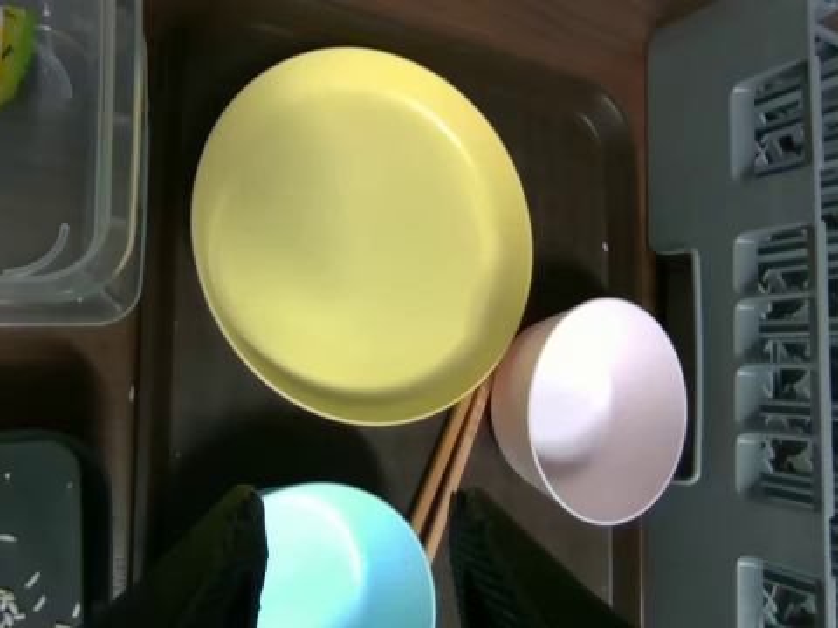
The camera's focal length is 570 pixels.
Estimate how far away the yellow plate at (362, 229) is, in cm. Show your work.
Real span ≈ 18.1 cm
Opposite edges: (362, 49), (362, 423)
Span in pixels = 423 - 49 = 374 px
Depth = focal length × real span / span in pixels = 570 × 18.1 / 374 = 27.6 cm
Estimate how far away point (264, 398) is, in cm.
26.8
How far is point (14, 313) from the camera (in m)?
0.23
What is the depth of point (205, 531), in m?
0.08
